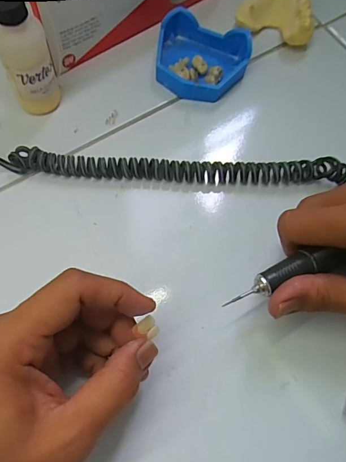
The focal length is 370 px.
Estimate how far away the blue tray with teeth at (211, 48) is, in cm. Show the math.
Edges: (158, 35), (247, 65)
Real span ≈ 8.1 cm
Apparent span = √((247 - 158)² + (65 - 35)²) = 94 px
Depth = focal length · real span / apparent span = 370 · 8.1 / 94 = 31.9 cm
